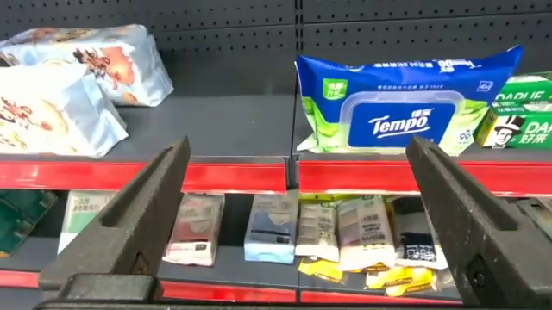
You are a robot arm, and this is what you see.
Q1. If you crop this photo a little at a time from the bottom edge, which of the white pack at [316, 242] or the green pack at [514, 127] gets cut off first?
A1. the white pack

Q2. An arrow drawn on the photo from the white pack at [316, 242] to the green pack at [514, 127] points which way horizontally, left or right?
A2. right

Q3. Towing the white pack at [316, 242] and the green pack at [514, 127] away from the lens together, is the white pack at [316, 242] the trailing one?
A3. no

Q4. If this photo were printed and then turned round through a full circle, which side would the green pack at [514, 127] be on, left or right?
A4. right

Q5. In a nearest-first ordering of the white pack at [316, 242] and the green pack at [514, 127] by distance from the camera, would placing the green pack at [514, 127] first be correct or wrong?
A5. correct

